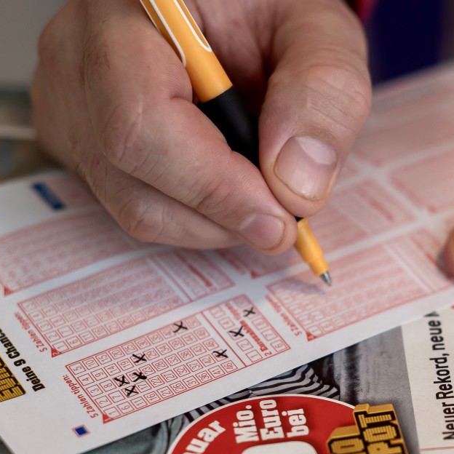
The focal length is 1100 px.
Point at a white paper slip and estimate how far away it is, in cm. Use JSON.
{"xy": [209, 312], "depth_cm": 22.8}
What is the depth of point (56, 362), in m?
0.216
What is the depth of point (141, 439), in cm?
20.4
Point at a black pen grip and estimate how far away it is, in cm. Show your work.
Pixel: (234, 125)
Opposite edges: (217, 97), (297, 221)
Size in pixels = √((297 − 217)² + (221 − 97)²) = 148 px
Real size ≈ 2.9 cm
Depth = focal length × real size ÷ size in pixels = 1100 × 2.9 ÷ 148 = 21.6 cm
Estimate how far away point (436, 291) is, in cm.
23.8
